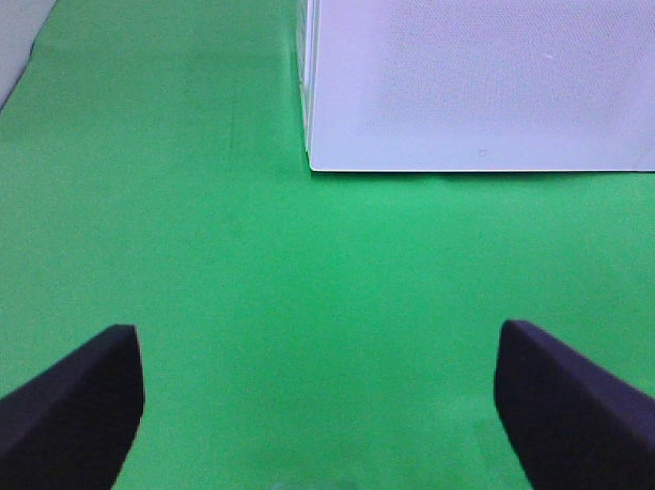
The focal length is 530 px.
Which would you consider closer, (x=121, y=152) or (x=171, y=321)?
(x=171, y=321)

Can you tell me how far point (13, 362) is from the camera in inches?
14.99

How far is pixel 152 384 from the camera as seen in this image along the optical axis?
0.376m

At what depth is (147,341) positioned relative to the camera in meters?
0.397

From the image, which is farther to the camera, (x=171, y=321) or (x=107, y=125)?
(x=107, y=125)

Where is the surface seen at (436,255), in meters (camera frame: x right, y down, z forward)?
(0.095, 0.009, 0.463)

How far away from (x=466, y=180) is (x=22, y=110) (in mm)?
478

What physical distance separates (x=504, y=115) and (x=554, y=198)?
0.336 ft

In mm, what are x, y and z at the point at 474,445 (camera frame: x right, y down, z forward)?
(98, 133, 361)

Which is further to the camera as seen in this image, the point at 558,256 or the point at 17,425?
the point at 558,256

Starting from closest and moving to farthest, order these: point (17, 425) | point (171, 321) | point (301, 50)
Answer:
point (17, 425) < point (171, 321) < point (301, 50)

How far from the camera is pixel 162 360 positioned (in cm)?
38.8

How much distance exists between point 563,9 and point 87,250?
0.429m

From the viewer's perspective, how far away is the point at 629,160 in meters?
0.530

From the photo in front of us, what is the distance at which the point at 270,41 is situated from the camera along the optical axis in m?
0.684

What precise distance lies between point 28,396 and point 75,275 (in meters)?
0.379

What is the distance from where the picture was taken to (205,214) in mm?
483

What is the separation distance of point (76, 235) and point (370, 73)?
287 millimetres

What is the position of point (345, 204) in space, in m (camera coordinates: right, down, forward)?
(0.017, -0.039, 0.498)

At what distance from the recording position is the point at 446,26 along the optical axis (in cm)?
40.1

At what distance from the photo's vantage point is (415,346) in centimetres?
40.5

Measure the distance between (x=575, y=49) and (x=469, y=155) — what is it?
0.124m

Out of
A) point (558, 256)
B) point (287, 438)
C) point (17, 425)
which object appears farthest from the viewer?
point (558, 256)
